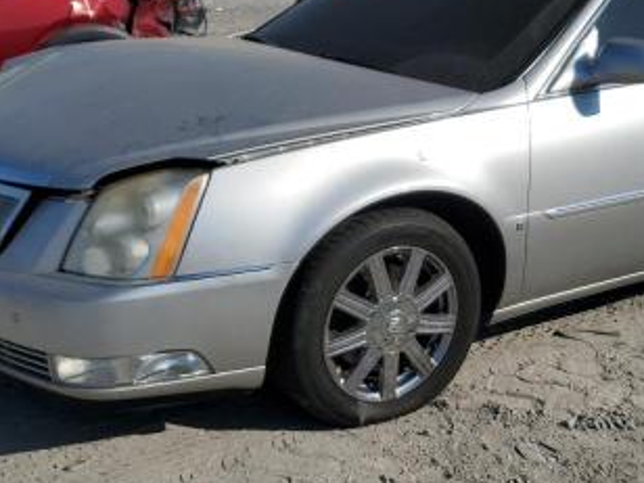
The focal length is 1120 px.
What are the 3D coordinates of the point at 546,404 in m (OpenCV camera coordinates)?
(0.76, 0.55, 3.75)

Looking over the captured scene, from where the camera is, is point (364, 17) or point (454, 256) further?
point (364, 17)

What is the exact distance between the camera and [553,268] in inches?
153

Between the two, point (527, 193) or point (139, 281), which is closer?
point (139, 281)

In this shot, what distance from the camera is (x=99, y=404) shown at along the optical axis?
3.23 m

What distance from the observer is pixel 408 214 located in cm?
344

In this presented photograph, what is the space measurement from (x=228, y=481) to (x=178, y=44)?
1862mm

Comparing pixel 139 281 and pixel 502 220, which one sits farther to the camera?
pixel 502 220

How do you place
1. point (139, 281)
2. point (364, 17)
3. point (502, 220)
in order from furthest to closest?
point (364, 17)
point (502, 220)
point (139, 281)

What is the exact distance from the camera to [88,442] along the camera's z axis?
3.50m

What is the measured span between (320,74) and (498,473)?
1.50 m

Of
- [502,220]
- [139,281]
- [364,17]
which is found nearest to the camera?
[139,281]

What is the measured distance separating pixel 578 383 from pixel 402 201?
1005mm

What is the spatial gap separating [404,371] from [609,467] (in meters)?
0.71

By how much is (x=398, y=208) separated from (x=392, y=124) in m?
0.26

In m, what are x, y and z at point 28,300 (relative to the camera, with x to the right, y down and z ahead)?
(-0.79, 0.16, 3.14)

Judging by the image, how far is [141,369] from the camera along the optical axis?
3.17 metres

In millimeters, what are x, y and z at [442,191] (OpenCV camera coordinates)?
(378, -158, 3502)

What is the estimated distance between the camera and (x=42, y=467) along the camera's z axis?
335cm

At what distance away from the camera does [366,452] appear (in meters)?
3.43

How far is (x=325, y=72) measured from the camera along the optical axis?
3941 millimetres

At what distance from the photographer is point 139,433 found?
3.56 m

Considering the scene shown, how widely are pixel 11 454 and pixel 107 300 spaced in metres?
0.67
